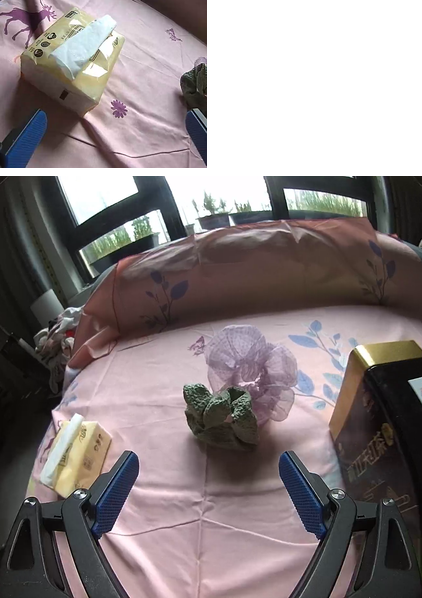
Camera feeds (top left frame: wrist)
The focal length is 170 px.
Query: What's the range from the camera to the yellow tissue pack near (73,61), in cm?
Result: around 15.0 cm
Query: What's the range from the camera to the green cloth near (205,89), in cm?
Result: around 25.3 cm
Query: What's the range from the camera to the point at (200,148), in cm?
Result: around 8.5 cm
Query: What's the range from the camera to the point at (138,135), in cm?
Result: around 21.5 cm
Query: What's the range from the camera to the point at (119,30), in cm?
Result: around 31.8 cm
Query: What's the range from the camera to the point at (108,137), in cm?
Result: around 19.4 cm
